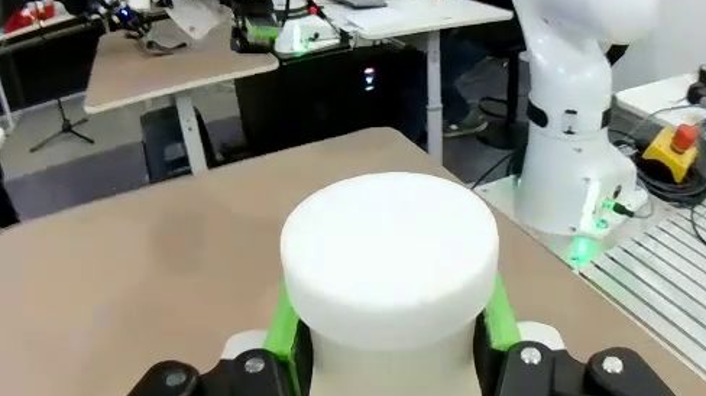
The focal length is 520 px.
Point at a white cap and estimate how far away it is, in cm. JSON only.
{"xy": [388, 255], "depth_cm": 11.0}
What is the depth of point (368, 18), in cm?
186.1
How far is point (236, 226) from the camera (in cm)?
56.5
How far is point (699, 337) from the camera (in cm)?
52.1
